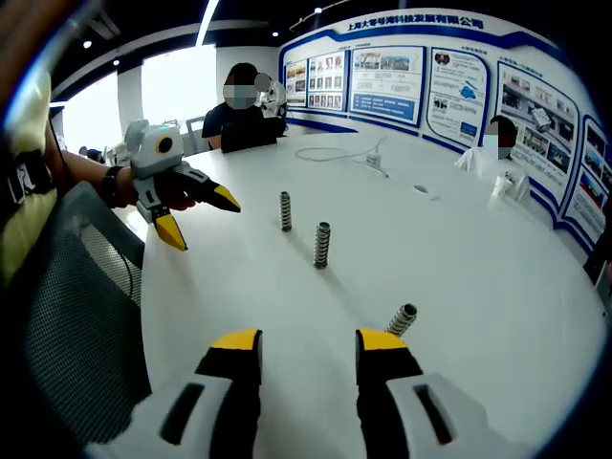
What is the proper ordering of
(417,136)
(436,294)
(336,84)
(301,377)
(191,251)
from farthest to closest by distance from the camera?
(336,84)
(417,136)
(191,251)
(436,294)
(301,377)

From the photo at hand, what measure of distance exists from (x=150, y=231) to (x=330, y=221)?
32.0 cm

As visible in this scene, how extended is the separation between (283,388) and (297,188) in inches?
13.99

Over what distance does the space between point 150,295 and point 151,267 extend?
54 millimetres

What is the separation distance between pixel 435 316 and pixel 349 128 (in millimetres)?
3109

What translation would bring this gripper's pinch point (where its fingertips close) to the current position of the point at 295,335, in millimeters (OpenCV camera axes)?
(-17, 29, 42)

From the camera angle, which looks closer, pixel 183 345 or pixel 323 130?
pixel 183 345

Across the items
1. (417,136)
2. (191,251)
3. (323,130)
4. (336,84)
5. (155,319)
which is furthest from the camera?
(323,130)

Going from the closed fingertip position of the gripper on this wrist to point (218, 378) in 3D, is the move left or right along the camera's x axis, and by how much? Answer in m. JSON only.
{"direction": "left", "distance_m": 0.040}

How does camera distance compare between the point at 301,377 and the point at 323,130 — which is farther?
the point at 323,130

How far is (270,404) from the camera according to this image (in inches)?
4.51

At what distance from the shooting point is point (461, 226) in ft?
1.058

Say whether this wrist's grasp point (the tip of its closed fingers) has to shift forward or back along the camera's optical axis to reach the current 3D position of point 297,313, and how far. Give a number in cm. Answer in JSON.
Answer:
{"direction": "forward", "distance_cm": 6.1}

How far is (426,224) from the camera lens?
1.048 ft

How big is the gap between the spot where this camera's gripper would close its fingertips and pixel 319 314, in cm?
6.3

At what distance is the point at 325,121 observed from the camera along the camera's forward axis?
10.194 feet

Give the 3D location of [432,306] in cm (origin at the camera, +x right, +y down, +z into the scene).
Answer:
(13.9, 8.0, 18.8)

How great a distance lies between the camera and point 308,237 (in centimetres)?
28.0

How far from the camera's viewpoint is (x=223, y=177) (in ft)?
1.521

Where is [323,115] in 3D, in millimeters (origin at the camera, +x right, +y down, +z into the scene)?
(245, -2112, 3071)

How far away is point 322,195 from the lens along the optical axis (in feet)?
1.254

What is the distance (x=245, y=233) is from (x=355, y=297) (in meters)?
0.177

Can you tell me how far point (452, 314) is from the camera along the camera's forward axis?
17.7 centimetres

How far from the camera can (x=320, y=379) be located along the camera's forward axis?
13.5cm

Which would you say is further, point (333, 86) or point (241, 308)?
point (333, 86)

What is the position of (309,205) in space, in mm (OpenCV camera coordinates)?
(-1, -54, 353)

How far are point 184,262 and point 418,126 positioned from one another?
8.062 ft
